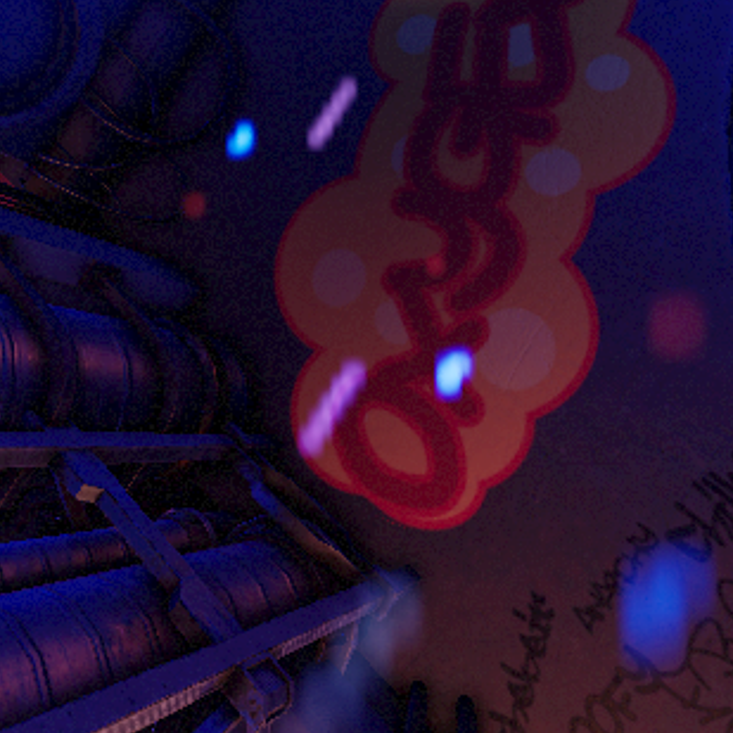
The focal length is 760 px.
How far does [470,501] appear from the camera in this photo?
329 inches

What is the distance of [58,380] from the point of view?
626 centimetres

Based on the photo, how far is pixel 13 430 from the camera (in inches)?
244

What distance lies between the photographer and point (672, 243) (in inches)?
304

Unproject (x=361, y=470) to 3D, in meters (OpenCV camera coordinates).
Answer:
(-0.07, 1.10, 8.88)

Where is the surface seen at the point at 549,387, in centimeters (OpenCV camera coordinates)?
(188, 16, 812)

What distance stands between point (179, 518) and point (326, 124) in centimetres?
504

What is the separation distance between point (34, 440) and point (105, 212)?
5793mm

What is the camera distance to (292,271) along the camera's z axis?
9.44m

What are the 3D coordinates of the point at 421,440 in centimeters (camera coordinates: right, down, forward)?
(58, 74, 863)

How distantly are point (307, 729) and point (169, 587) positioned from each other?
2.29 m

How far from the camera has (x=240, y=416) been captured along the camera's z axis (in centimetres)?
921

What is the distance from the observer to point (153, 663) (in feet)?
17.6

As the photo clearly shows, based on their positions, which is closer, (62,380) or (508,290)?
(62,380)

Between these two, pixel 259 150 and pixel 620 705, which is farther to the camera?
pixel 259 150

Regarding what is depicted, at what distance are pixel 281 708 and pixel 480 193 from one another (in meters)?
5.55

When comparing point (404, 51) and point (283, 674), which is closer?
point (283, 674)

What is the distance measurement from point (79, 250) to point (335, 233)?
9.94 ft

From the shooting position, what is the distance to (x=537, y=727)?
26.2ft

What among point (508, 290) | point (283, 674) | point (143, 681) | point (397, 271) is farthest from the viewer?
point (397, 271)

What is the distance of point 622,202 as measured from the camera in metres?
7.93

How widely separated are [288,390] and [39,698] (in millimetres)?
5154

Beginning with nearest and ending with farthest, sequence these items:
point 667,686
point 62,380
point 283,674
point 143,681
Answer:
point 143,681 → point 283,674 → point 62,380 → point 667,686
